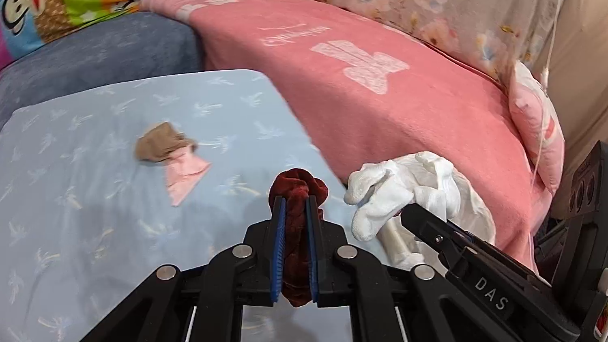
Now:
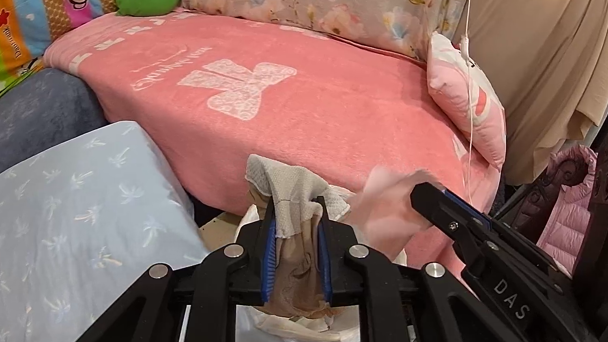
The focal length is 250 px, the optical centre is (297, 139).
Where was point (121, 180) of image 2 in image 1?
[257, 118]
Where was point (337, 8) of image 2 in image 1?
[438, 21]
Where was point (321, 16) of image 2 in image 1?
[423, 24]
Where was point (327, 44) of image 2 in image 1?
[426, 50]
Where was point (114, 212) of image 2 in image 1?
[250, 145]
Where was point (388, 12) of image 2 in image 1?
[482, 34]
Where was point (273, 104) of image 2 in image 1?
[397, 88]
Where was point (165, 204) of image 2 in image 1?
[308, 148]
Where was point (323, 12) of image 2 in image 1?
[425, 21]
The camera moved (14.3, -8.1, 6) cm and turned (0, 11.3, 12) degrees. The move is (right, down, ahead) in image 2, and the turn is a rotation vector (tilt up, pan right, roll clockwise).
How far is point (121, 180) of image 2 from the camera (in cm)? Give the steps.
Match in image 1: (257, 118)
Lens distortion: too large to triangulate
Depth ≈ 34.4 cm
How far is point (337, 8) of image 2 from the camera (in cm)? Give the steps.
Match in image 1: (438, 21)
Lens distortion: too large to triangulate
Depth ≈ 84.9 cm
